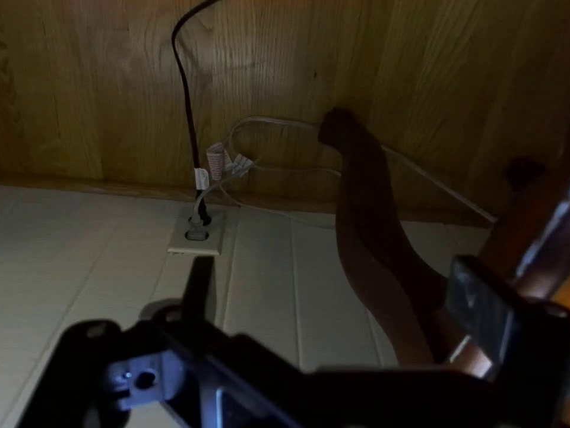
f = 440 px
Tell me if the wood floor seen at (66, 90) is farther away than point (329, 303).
Yes.
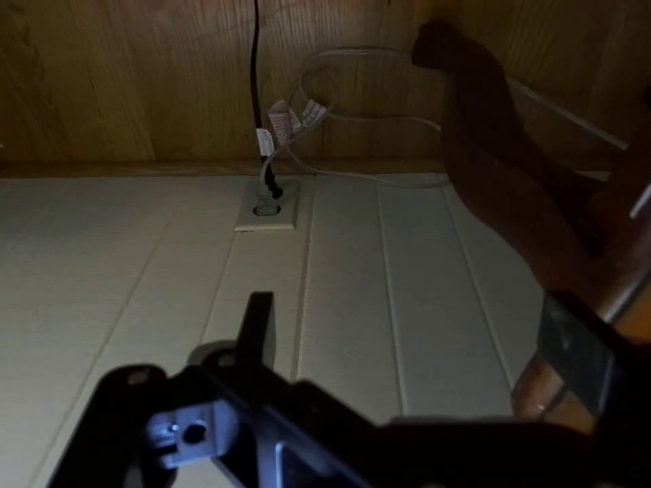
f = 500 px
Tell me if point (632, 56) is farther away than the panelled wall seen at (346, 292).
Yes.
